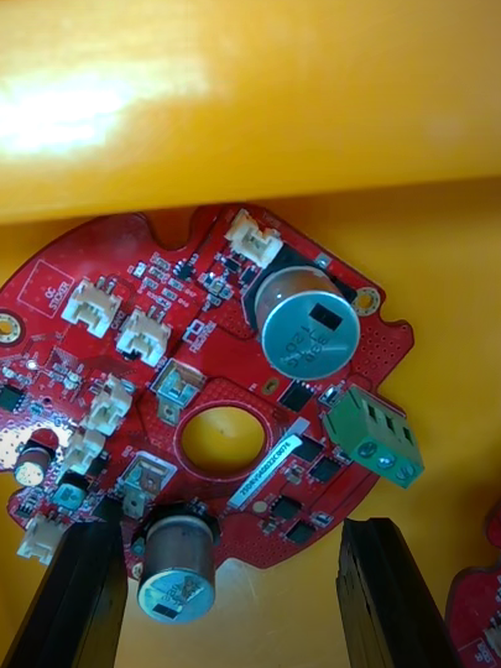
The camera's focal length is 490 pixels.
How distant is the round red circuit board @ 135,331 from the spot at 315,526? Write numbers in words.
Sixty-eight millimetres

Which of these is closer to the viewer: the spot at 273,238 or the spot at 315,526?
The spot at 273,238

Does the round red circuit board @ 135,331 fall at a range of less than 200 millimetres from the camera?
Yes

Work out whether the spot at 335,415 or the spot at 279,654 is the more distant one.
The spot at 279,654

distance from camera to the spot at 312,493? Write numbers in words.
One hundred fifteen millimetres

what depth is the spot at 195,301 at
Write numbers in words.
Ninety-two millimetres

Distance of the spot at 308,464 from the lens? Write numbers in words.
One hundred eleven millimetres

